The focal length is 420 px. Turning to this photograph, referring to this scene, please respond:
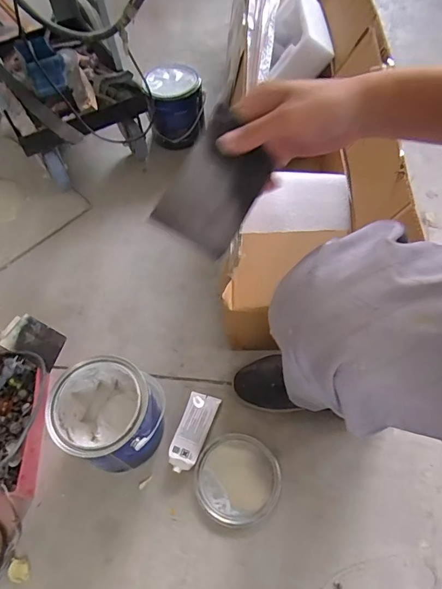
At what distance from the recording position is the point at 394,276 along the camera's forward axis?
28.7cm

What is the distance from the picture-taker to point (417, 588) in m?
0.600

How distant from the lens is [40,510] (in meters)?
0.669

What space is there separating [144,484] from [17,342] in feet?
1.138

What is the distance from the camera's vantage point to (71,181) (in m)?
1.023

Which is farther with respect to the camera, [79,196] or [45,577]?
[79,196]

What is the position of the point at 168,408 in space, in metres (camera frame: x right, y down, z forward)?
(-0.094, 0.207, 0.752)

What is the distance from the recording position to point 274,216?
73.9 cm

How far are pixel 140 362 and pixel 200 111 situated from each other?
2.121ft

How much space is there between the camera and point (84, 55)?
1112mm

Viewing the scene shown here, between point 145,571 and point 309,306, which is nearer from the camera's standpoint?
point 309,306

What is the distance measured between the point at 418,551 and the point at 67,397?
1.928 ft

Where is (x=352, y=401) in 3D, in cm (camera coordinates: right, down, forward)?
(10.0, 8.2, 31.6)

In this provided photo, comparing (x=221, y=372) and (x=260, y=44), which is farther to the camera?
(x=260, y=44)

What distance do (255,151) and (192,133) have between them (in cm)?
77.1

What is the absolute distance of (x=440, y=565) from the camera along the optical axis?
2.005 ft

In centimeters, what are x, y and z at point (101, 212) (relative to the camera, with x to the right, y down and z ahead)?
(-29.3, -20.1, 101.6)

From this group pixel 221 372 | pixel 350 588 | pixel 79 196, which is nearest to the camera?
pixel 350 588

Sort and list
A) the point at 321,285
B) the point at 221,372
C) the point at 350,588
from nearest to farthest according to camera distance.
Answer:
the point at 321,285, the point at 350,588, the point at 221,372

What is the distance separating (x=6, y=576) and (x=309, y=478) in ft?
1.599

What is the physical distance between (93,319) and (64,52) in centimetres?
77.4

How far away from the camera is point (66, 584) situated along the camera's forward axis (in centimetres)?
62.2

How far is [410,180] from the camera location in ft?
2.046
